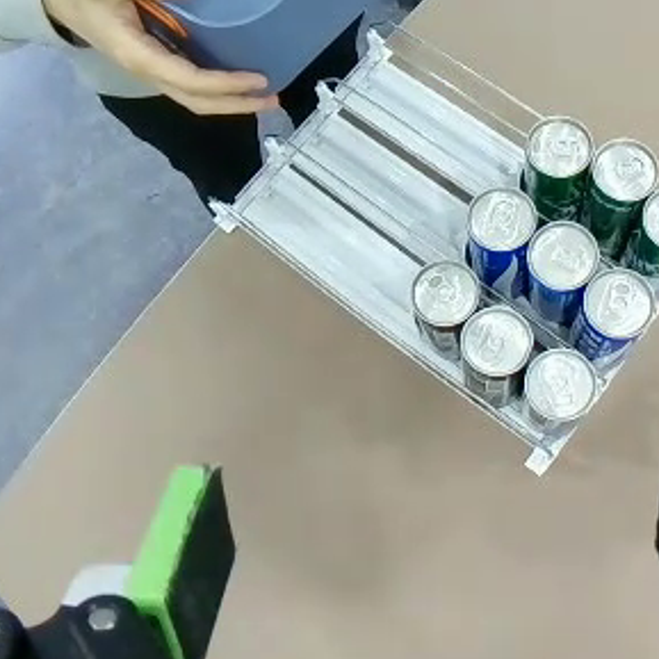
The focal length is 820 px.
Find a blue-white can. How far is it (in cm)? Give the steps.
Pixel: (500, 215)
Opposite edges: (471, 237), (528, 246)
Size in the image = √((528 − 471)² + (246 − 237)²) = 58 px
True size ≈ 4.1 cm
Distance from the camera = focal length × true size / size in the image = 820 × 4.1 / 58 = 58.0 cm
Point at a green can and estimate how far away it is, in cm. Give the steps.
Pixel: (628, 169)
Opposite edges: (589, 182), (640, 208)
Size in the image = √((640 − 589)² + (208 − 182)²) = 57 px
True size ≈ 4.2 cm
Distance from the camera = focal length × true size / size in the image = 820 × 4.2 / 57 = 60.4 cm
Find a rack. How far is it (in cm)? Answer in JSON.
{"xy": [359, 201], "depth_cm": 75.4}
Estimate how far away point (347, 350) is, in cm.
71.0
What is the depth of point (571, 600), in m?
0.622
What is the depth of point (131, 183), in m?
1.774
